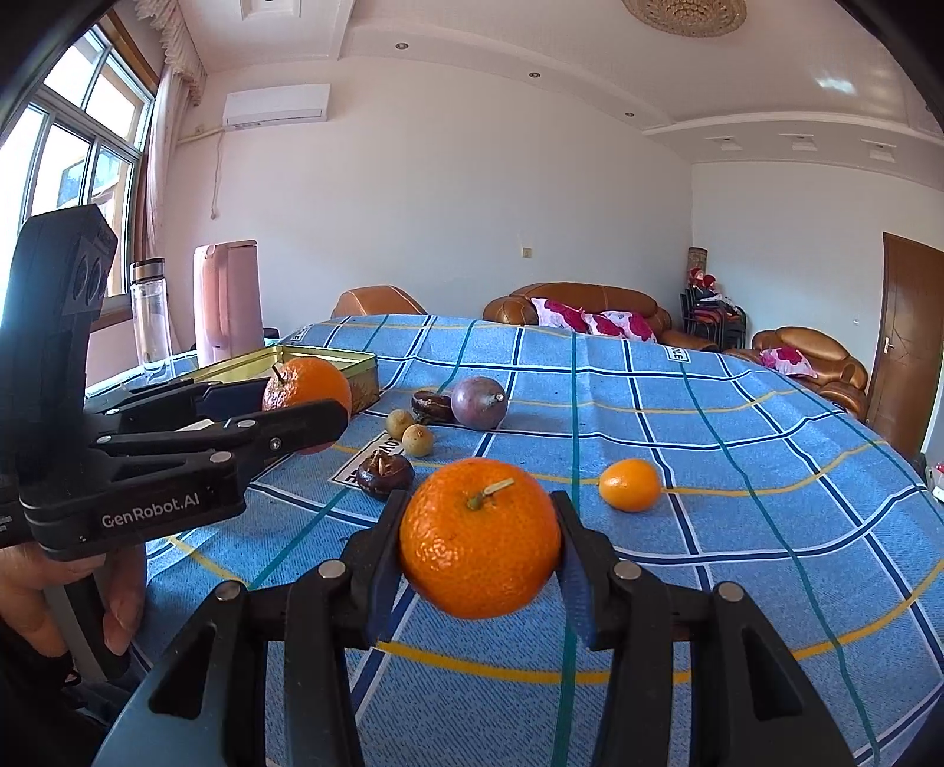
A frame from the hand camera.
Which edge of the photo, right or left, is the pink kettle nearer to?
Left

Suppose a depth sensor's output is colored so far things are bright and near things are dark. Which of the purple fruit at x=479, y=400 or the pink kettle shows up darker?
The purple fruit

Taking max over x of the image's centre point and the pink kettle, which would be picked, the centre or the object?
The centre

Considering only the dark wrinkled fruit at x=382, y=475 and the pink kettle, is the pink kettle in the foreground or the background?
The background

